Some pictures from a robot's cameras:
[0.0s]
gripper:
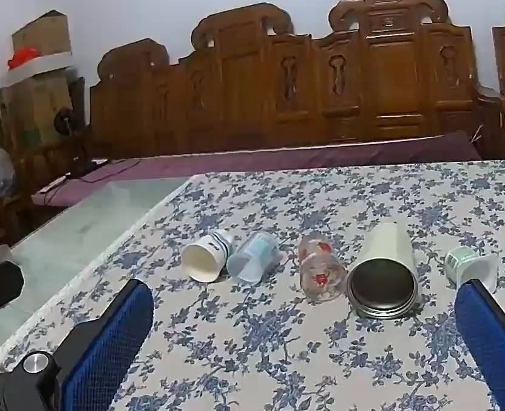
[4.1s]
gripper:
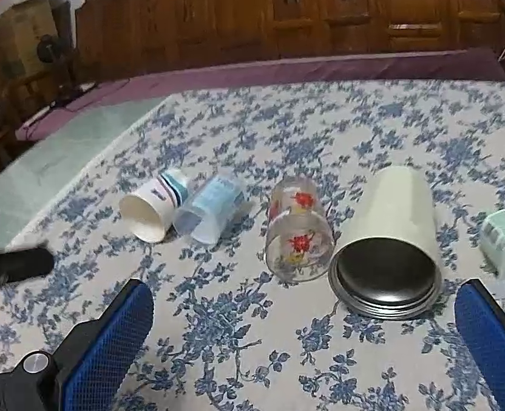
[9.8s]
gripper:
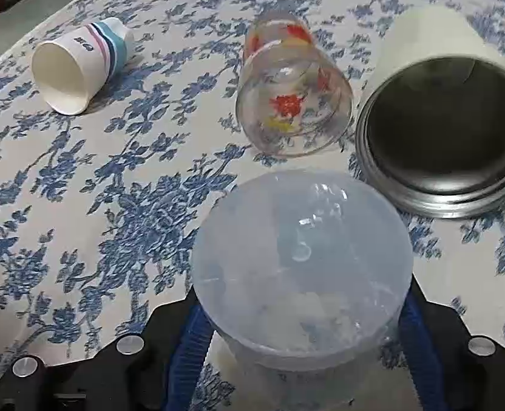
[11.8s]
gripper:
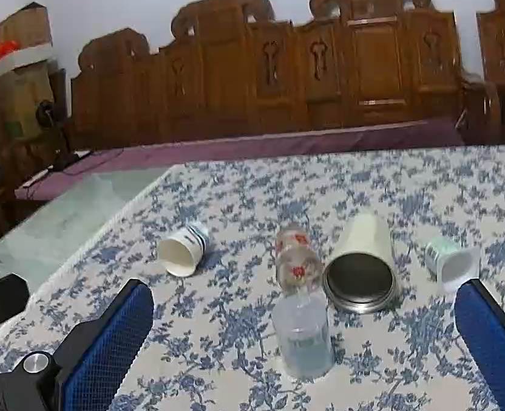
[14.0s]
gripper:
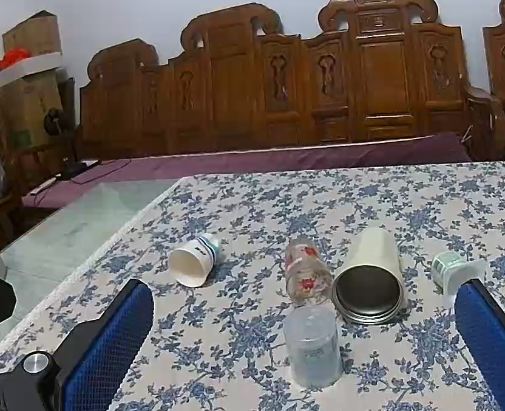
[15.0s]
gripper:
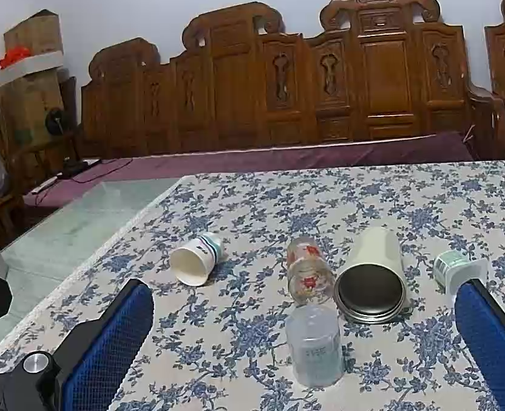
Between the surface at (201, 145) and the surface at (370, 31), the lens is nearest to the surface at (370, 31).
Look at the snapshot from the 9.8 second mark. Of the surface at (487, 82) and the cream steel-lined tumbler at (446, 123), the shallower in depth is the surface at (487, 82).
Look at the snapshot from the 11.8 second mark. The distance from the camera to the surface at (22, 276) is 69.3 cm.
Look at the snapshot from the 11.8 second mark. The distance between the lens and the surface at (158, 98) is 183.0 cm.
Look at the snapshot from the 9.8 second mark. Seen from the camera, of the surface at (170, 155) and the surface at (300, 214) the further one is the surface at (170, 155).
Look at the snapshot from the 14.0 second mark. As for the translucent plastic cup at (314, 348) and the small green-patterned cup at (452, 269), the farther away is the small green-patterned cup.
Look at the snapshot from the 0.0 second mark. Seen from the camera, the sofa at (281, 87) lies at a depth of 163.4 cm.
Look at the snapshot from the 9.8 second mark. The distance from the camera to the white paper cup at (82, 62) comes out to 26.1 cm.
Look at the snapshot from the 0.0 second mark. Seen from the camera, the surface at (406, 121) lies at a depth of 143.3 cm.
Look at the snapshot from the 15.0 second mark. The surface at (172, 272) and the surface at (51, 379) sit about 60.2 cm from each other.
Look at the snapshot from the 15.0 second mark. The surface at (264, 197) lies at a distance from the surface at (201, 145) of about 103.6 cm.
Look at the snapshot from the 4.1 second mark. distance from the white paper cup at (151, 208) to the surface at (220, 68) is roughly 118.3 cm
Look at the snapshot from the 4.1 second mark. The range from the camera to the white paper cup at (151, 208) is 42.8 cm.
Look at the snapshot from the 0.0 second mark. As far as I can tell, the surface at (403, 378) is 35.2 cm from the camera.
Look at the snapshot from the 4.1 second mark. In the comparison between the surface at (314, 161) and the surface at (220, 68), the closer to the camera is the surface at (314, 161).
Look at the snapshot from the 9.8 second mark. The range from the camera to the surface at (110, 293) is 17.9 cm.
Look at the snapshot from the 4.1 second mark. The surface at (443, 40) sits 111.2 cm from the camera.
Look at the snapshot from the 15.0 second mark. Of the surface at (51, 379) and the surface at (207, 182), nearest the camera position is the surface at (51, 379).
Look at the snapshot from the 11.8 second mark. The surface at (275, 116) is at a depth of 162.4 cm.
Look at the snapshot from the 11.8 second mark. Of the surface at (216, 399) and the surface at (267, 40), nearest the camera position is the surface at (216, 399).
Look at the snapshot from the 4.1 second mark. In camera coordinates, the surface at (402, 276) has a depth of 30.0 cm.
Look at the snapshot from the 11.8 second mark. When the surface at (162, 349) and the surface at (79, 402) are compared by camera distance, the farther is the surface at (162, 349).
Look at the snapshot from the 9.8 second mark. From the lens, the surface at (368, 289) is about 8.3 cm away.
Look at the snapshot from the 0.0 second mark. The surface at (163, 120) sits 192.7 cm from the camera.
